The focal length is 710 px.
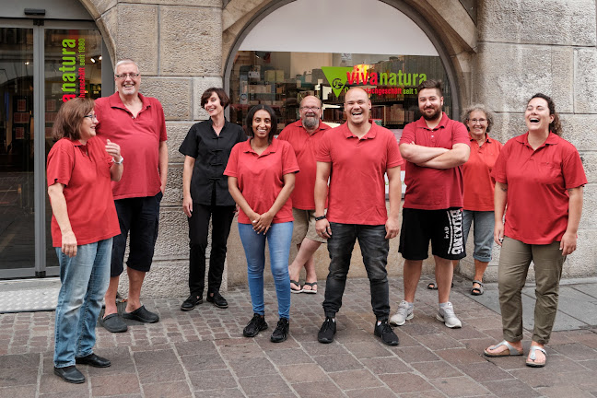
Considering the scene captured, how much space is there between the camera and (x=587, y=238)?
7852mm

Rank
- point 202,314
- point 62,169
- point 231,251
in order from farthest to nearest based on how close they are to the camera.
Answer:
point 231,251
point 202,314
point 62,169

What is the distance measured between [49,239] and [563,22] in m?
5.86

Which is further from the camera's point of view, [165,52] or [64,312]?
[165,52]

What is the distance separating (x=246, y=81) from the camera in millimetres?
7340

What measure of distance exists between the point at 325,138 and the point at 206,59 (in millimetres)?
1863

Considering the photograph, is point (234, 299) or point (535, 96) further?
point (234, 299)

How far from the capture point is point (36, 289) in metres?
6.70

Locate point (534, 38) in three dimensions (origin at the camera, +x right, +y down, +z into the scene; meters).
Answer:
(2.54, -1.73, 7.62)

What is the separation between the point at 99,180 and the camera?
15.0 feet

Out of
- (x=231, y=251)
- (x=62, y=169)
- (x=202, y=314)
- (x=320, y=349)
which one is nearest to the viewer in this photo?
(x=62, y=169)

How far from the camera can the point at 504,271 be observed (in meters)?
5.07

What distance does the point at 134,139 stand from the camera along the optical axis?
565 centimetres

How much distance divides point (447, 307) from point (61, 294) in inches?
122

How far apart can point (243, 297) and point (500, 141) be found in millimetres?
3184

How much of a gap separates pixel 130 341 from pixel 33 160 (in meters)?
2.49

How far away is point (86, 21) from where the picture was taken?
688 centimetres

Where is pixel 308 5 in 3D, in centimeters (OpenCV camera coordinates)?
(10, -203, 747)

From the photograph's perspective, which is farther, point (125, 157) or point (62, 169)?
point (125, 157)

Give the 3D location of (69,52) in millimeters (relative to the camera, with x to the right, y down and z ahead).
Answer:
(-2236, -1426, 6918)

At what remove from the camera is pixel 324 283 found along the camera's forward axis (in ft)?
24.7

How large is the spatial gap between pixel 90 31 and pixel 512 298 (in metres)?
4.66

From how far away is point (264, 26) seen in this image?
733 cm
